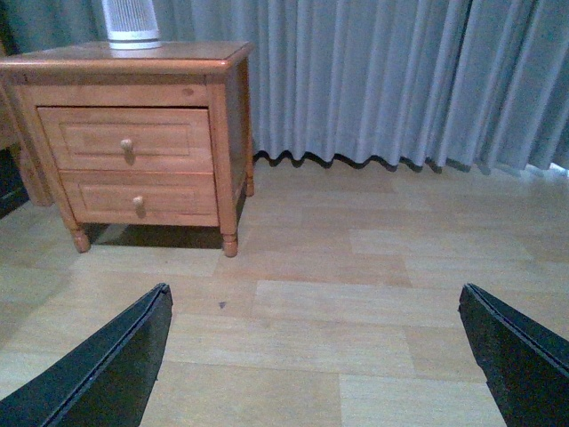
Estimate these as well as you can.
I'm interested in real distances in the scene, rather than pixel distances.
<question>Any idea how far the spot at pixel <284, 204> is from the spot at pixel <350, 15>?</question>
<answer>~63.5cm</answer>
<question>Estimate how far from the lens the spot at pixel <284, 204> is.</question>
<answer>~123.3cm</answer>
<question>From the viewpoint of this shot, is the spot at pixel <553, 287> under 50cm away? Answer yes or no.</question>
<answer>no</answer>
